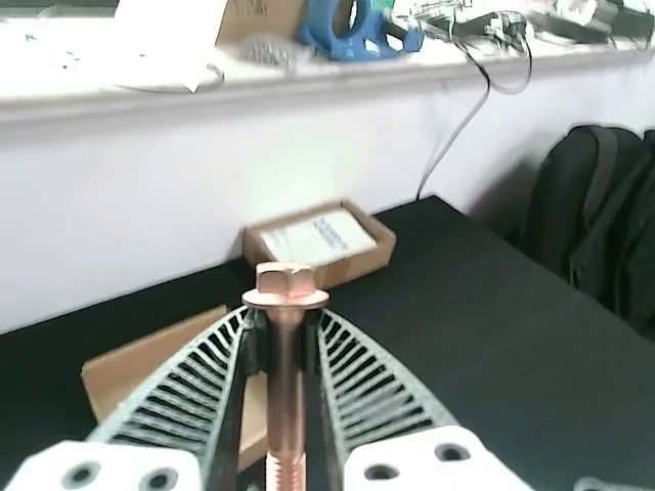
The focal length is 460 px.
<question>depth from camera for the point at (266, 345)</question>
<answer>121 mm.</answer>
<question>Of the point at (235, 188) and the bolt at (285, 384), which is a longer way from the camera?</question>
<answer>The point at (235, 188).</answer>
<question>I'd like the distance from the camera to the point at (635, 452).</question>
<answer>578 mm.</answer>
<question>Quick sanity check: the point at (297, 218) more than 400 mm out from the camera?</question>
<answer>Yes.</answer>
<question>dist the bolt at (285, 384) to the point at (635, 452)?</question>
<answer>651 mm.</answer>
